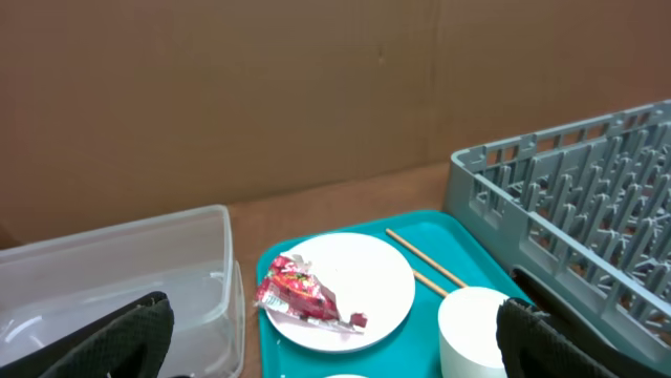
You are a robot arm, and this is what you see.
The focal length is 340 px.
how far left or right do the fingers have to go to be in line with the small white cup
Use cm. Roughly is fine. Digits only. Count right as positive. -> +12
How far must I push the gripper forward so the fingertips line up with the small white cup (cm)? Roughly is fine. Digits only. -> 15
Operator question: is the plate located at 360,257 to the gripper's left in this view? (yes/no) -> No.
left or right of the jaws: the red wrapper -> left
How deep is the plate located at 360,257 relative to the fingertips, in the gripper's pointing direction (cm)? Roughly is fine. Digits only. -> 31
